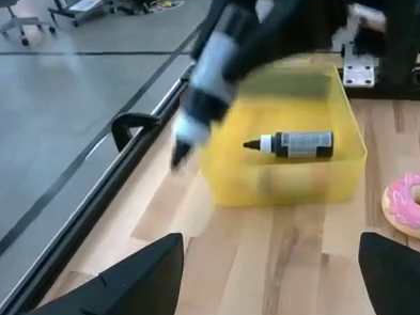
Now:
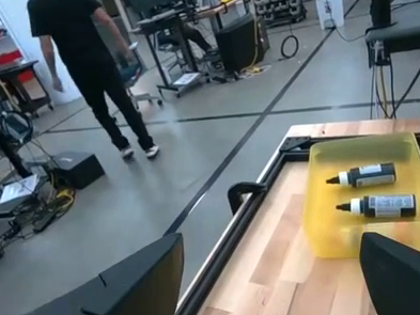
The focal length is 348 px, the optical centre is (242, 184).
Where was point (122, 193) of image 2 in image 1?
[1, 134]
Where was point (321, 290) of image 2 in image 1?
[220, 245]
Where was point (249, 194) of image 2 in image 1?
[139, 129]
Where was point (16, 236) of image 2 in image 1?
out of view
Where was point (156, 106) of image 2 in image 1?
[48, 33]
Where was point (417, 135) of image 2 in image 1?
[338, 69]
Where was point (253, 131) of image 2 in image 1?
[162, 72]
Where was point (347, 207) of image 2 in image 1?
[256, 145]
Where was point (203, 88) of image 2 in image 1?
[106, 18]
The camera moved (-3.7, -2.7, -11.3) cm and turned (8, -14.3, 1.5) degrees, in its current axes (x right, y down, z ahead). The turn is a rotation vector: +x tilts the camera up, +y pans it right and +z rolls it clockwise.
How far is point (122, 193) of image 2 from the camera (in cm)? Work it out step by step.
Same point in image 1: (1, 134)
Lens distortion: small
With the camera's turn undone = (1, 134) rotated by (-8, 14.3, -1.5) degrees = (114, 191)
Parallax in x = 114 - 122 = -8 px, too small to triangulate
Estimated depth ≈ 285.1 cm
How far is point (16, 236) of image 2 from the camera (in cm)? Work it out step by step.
Same point in image 1: out of view, so can't triangulate
Estimated depth ≈ 275.9 cm
